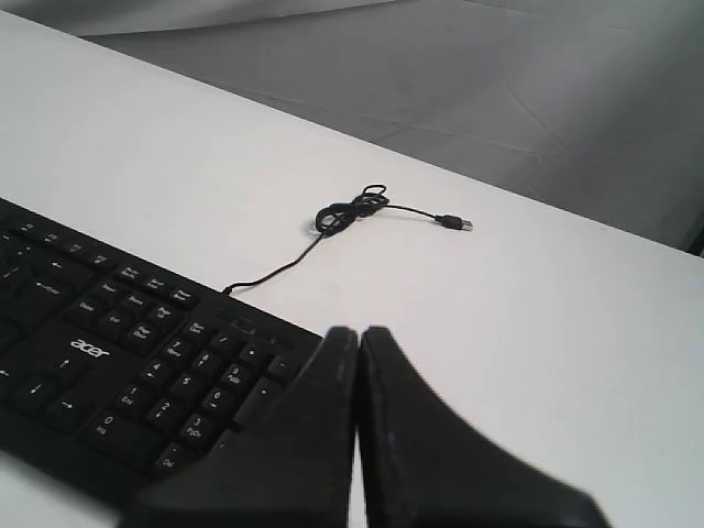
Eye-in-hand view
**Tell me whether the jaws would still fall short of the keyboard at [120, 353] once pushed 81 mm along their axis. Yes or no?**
yes

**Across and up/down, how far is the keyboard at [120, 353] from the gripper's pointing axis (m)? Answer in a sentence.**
Aligning the claw with the keyboard at [120, 353] in the tool frame takes 0.127 m to the left and 0.089 m down.

